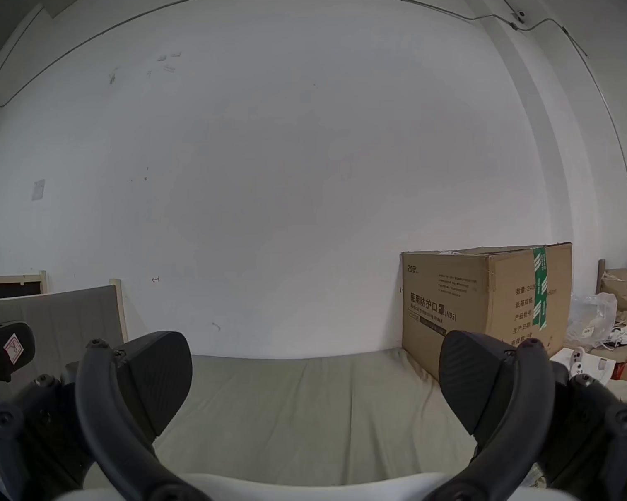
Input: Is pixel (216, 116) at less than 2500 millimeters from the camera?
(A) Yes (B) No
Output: A
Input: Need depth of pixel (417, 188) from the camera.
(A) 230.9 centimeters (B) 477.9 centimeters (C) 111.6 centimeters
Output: C
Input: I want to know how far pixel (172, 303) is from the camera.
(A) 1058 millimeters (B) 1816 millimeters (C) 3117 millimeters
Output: A
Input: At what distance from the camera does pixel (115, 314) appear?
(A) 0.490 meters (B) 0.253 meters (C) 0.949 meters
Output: C
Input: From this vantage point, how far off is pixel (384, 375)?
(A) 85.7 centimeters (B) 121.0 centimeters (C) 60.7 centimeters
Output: A
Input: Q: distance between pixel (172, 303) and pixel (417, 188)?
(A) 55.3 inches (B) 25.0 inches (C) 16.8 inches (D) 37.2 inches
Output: A
